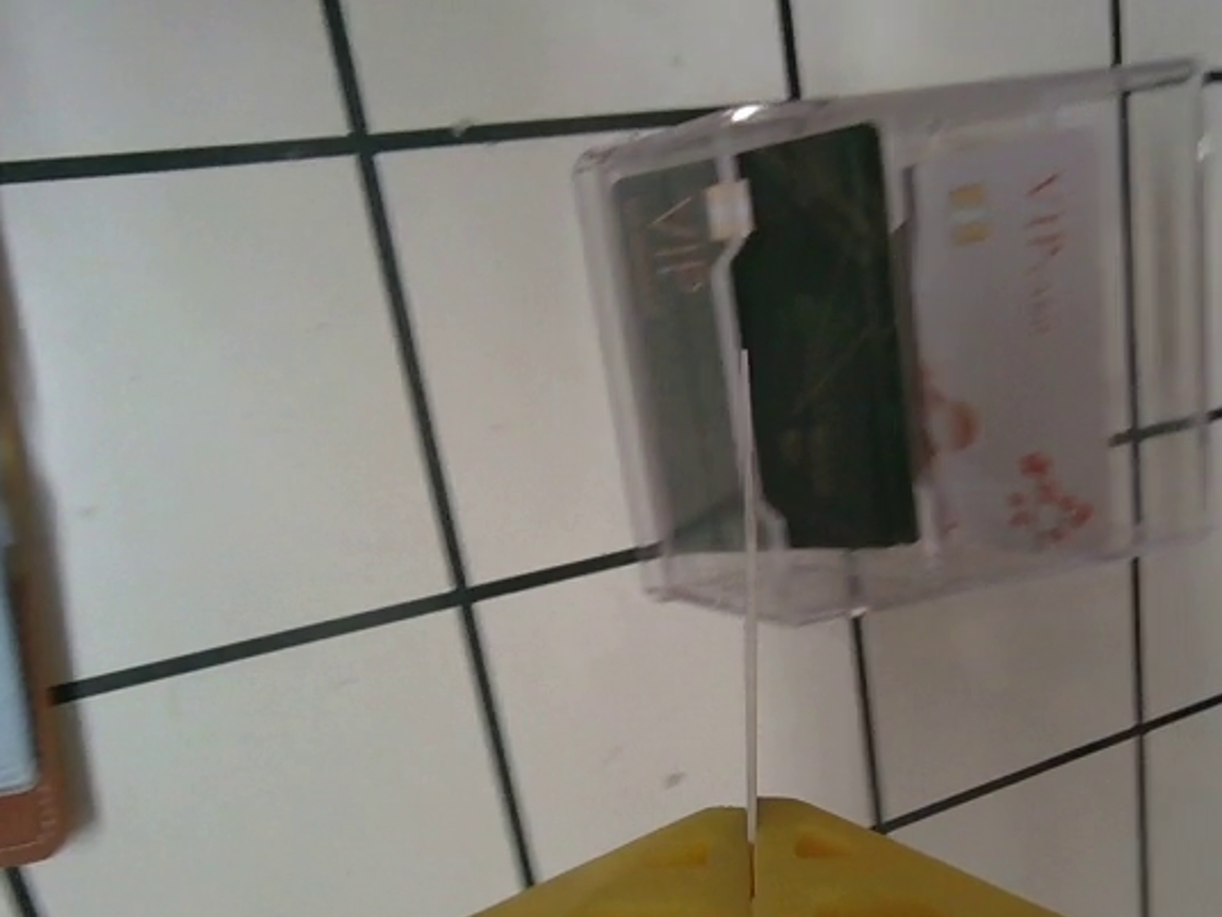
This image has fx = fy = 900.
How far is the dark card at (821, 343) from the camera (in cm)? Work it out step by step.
Actual size ≈ 8.4 cm
Edges: (798, 141), (844, 545)
Apparent size = √((844 − 798)² + (545 − 141)²) = 407 px
Distance = focal length × actual size ÷ apparent size = 900 × 8.4 ÷ 407 = 18.6 cm
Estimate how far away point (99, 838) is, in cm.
19.0
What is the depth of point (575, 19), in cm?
19.5
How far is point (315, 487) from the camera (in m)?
0.194
